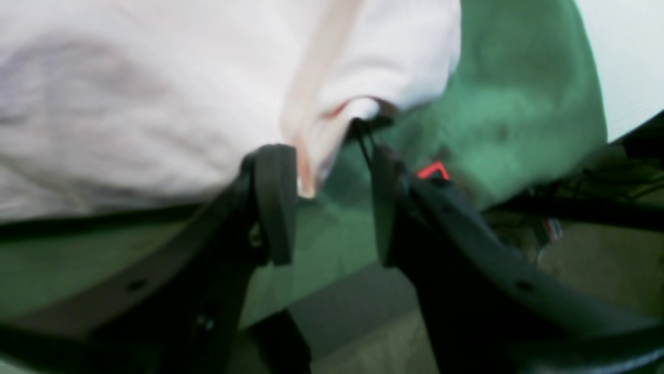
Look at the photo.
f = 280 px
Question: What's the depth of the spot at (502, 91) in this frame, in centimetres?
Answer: 20.5

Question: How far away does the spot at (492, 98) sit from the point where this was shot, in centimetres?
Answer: 20.4

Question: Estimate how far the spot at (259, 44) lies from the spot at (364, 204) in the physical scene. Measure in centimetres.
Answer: 12.0

